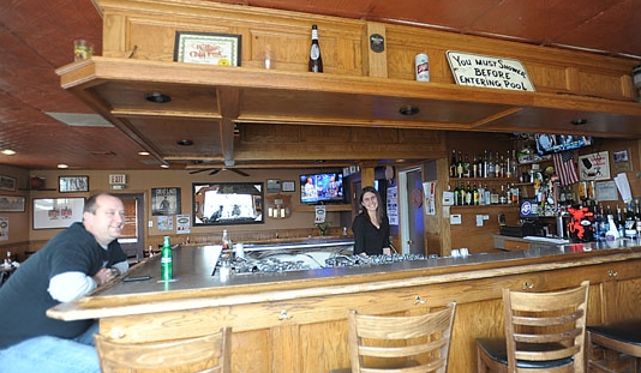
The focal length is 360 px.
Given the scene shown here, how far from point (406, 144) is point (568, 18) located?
8.72ft

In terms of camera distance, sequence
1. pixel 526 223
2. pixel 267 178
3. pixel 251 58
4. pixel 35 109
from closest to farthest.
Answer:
pixel 251 58 → pixel 35 109 → pixel 526 223 → pixel 267 178

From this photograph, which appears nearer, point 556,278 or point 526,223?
point 556,278

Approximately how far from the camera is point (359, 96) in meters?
2.17

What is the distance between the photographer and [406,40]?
2353 millimetres

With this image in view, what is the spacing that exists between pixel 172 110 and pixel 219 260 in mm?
1246

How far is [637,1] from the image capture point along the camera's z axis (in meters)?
2.07

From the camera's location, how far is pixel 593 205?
3995mm

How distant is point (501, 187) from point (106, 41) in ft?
16.2

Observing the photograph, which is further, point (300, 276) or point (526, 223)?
point (526, 223)

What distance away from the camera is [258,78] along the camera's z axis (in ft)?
6.31

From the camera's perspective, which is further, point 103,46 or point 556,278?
point 556,278

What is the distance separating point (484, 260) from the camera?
2361 mm

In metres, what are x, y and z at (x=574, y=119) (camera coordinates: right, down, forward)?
(2.10, -0.55, 2.95)

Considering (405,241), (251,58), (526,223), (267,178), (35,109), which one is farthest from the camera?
(267,178)

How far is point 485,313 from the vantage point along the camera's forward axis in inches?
88.6

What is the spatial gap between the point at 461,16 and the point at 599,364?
2.45 meters

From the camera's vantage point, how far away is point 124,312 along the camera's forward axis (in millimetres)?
1647

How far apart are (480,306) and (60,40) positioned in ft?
9.85

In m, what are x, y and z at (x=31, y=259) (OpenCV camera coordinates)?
(-1.46, 0.37, 1.89)

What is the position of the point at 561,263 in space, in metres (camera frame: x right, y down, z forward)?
(1.61, 0.51, 2.39)

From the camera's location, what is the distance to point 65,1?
184 cm

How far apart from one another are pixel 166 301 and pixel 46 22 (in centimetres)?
164
